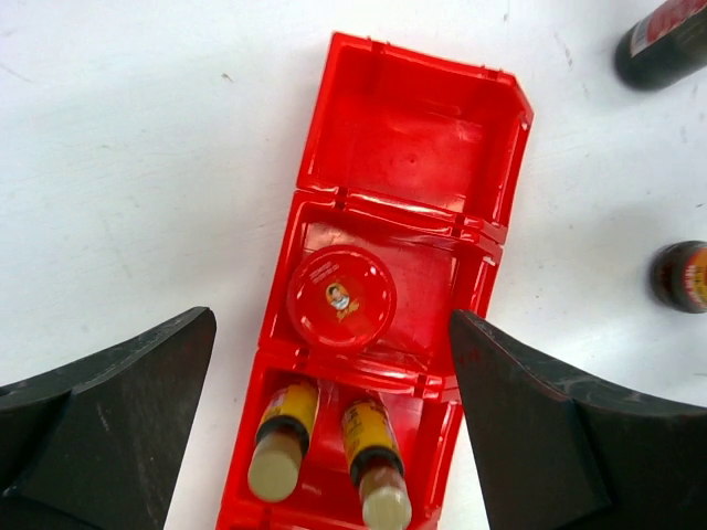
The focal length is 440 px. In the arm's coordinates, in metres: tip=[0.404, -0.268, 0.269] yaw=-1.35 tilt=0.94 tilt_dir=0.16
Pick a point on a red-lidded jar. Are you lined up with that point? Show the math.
Red-lidded jar: pixel (343, 297)
Spot straight below the gripper: (323, 306)
Error right in the picture ≈ 0.012 m
Error up in the picture ≈ 0.006 m
Picture right, in the arm's axes = (cos(yaw), sin(yaw)) = (cos(-1.35), sin(-1.35)) = (0.219, -0.976)
Picture up, in the arm's axes = (-sin(yaw), cos(yaw)) = (0.976, 0.219)
Move = error right × picture right + error up × picture up = 0.012 × (0.219, -0.976) + 0.006 × (0.976, 0.219) = (0.008, -0.010) m
Goal = tip + move = (0.404, -0.268) + (0.008, -0.010) = (0.412, -0.278) m
Distance to move = √(0.008² + (-0.010)²) = 0.013 m
Lined up (within 0.02 m)? 0.013 < 0.02, so yes
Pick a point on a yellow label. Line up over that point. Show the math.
Yellow label: pixel (295, 402)
Spot straight below the gripper: (323, 306)
Error right in the picture ≈ -0.019 m
Error up in the picture ≈ -0.072 m
Picture right, in the arm's axes = (cos(yaw), sin(yaw)) = (cos(-1.35), sin(-1.35)) = (0.219, -0.976)
Picture up, in the arm's axes = (-sin(yaw), cos(yaw)) = (0.976, 0.219)
Move = error right × picture right + error up × picture up = -0.019 × (0.219, -0.976) + (-0.072) × (0.976, 0.219) = (-0.074, 0.003) m
Goal = tip + move = (0.404, -0.268) + (-0.074, 0.003) = (0.330, -0.265) m
Distance to move = √((-0.074)² + 0.003²) = 0.074 m
Lined up to begin with (within 0.02 m)? 0.074 ≥ 0.02, so no
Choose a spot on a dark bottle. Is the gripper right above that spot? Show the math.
Dark bottle: pixel (678, 269)
Spot straight below the gripper: (323, 306)
Error right in the picture ≈ 0.308 m
Error up in the picture ≈ 0.028 m
Picture right, in the arm's axes = (cos(yaw), sin(yaw)) = (cos(-1.35), sin(-1.35)) = (0.219, -0.976)
Picture up, in the arm's axes = (-sin(yaw), cos(yaw)) = (0.976, 0.219)
Move = error right × picture right + error up × picture up = 0.308 × (0.219, -0.976) + 0.028 × (0.976, 0.219) = (0.095, -0.294) m
Goal = tip + move = (0.404, -0.268) + (0.095, -0.294) = (0.499, -0.562) m
Distance to move = √(0.095² + (-0.294)²) = 0.309 m
Lined up (within 0.02 m)? 0.309 ≥ 0.02, so no
